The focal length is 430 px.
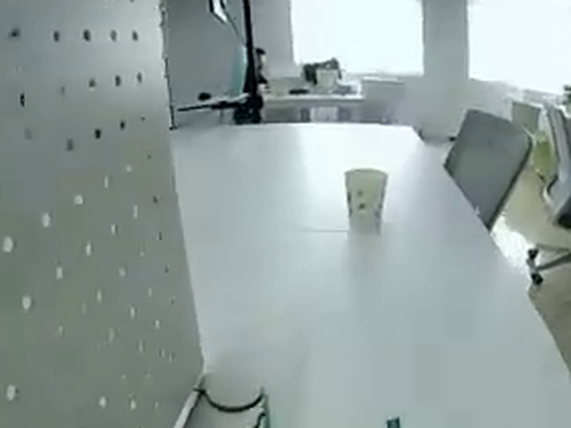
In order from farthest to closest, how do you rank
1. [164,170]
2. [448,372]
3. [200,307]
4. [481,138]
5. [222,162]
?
[222,162] > [481,138] > [200,307] > [448,372] > [164,170]

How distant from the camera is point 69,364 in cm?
17.1

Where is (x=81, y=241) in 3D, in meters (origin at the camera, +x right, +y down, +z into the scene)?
(-0.097, 0.010, 0.187)

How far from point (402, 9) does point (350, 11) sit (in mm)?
672

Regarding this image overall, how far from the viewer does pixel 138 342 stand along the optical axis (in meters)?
0.241

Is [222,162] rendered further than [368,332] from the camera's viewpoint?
Yes

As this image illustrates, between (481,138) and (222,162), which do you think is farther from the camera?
(222,162)

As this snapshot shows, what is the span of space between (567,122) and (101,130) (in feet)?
13.622

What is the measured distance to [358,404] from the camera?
322mm

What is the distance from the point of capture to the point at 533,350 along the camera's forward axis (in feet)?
1.215

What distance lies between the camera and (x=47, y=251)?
16.1 centimetres

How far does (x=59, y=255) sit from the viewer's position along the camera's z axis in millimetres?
169

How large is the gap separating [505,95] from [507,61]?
0.483 meters

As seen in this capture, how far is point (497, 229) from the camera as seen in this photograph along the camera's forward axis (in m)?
2.675

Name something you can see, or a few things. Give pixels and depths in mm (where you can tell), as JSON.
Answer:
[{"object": "paper cup", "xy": [366, 198], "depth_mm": 670}, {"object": "long white table", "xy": [410, 319], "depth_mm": 433}, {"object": "black cable", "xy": [233, 408]}]

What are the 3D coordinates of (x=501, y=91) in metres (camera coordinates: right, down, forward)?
(2.884, -1.737, 5.077)

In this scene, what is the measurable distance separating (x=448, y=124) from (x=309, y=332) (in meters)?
5.488

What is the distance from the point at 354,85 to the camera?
11.765ft
